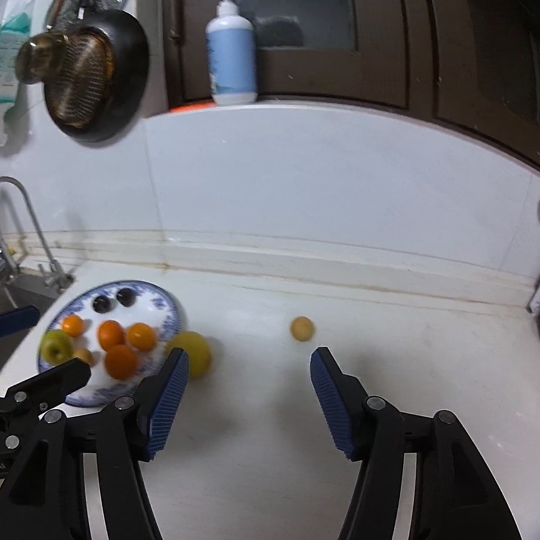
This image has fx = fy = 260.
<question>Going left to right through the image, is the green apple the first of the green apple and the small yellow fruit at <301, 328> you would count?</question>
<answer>yes</answer>
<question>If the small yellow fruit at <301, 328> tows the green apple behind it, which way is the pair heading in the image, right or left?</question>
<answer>right</answer>
